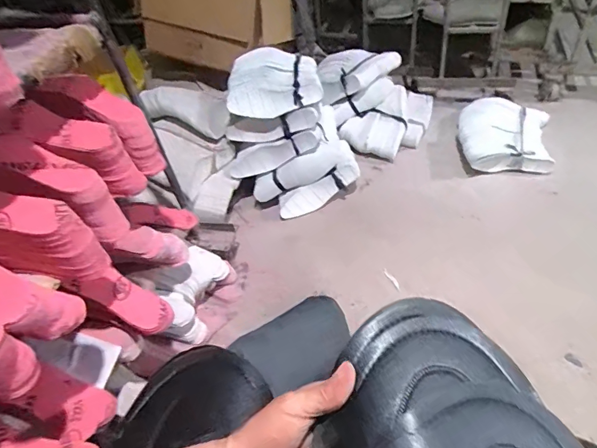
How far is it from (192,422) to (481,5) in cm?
166.9

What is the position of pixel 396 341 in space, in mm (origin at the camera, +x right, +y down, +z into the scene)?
(81, 96, 320)

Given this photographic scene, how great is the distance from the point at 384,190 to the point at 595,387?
0.776m

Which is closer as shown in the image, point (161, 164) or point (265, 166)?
point (161, 164)

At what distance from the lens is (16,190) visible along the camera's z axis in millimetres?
612

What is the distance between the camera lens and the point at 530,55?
1711mm

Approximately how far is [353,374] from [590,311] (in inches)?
37.25

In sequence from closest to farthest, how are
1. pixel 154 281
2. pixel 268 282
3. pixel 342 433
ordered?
pixel 342 433 < pixel 154 281 < pixel 268 282

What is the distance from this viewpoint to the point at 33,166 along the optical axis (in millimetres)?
642

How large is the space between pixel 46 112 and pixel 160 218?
36.1 cm

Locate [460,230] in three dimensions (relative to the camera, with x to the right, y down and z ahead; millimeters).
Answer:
(500, 19, 1192)

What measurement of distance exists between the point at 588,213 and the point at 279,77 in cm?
103.9

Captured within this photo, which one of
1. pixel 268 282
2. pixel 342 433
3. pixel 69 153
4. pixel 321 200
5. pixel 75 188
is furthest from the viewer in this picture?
pixel 321 200

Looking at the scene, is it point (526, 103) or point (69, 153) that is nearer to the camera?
point (69, 153)

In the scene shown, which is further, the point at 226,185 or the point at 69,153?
the point at 226,185

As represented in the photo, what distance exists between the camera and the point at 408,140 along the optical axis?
1.434 metres

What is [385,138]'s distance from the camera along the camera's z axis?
1405mm

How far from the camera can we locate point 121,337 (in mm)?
780

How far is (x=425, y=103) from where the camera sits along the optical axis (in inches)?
59.08

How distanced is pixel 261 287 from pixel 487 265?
653mm

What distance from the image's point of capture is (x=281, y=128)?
1.170m

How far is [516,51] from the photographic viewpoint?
1687 millimetres

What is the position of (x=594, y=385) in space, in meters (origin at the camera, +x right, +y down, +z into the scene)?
(0.648, 0.354, 0.815)
